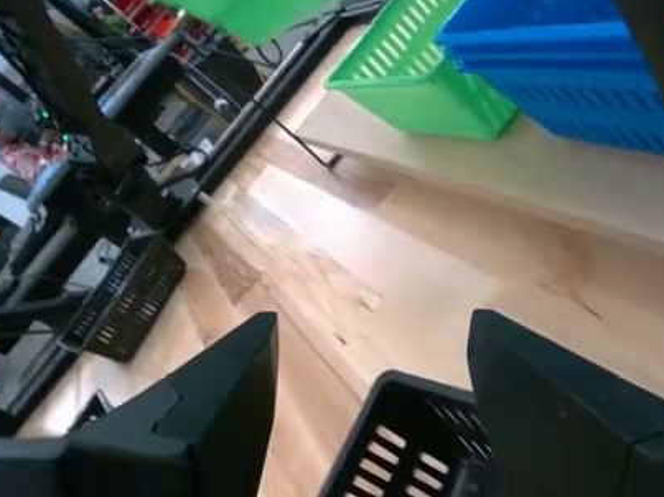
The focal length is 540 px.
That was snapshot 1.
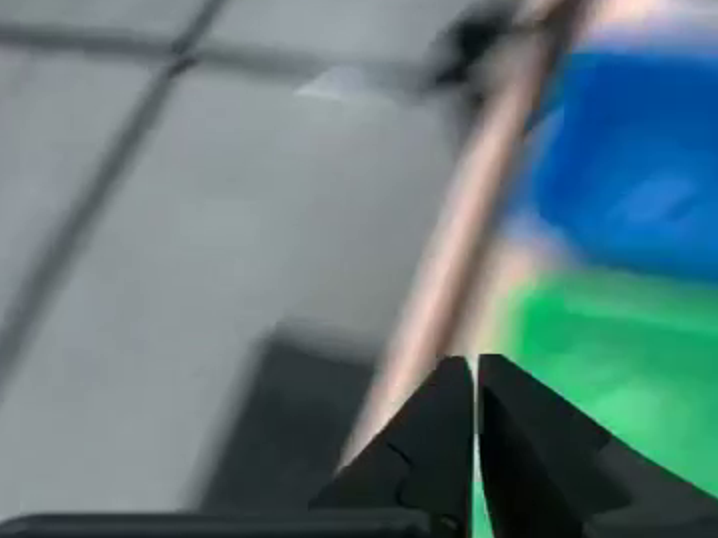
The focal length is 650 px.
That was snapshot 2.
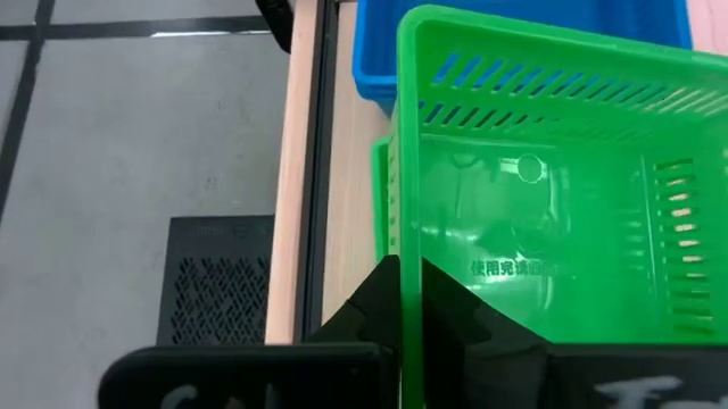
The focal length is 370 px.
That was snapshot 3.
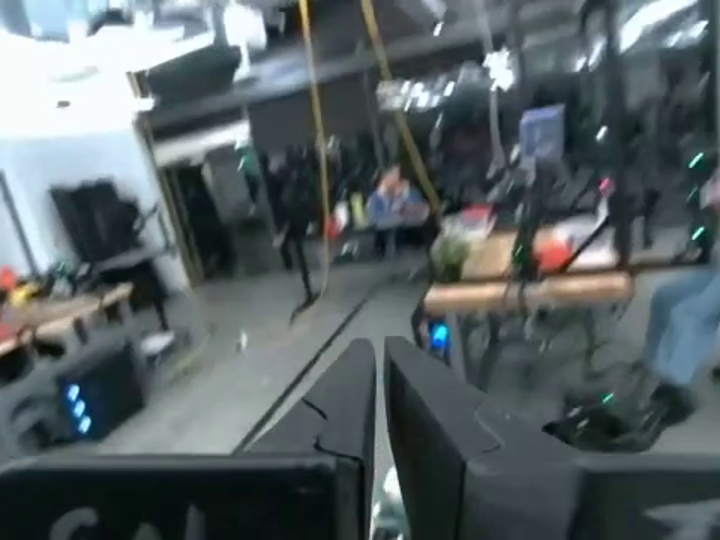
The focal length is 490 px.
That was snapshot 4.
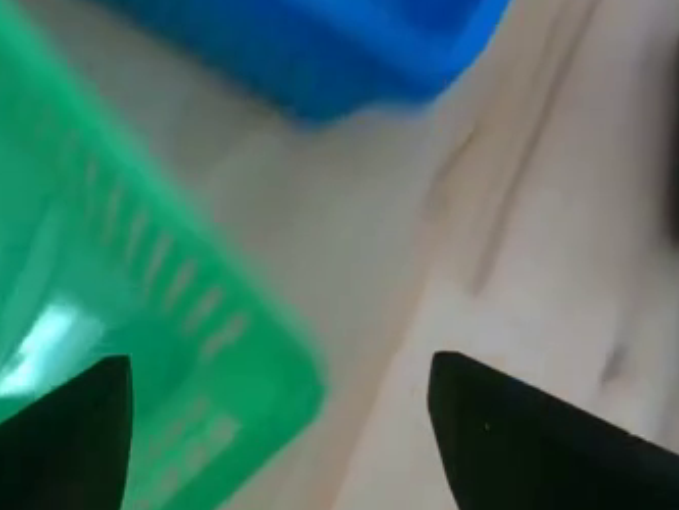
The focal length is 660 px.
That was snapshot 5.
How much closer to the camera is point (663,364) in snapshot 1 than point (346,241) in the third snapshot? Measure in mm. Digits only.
41
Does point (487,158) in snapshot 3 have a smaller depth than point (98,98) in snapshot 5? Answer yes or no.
Yes
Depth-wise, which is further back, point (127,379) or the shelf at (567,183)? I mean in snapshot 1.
point (127,379)
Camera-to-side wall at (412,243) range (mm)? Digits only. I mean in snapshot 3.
86
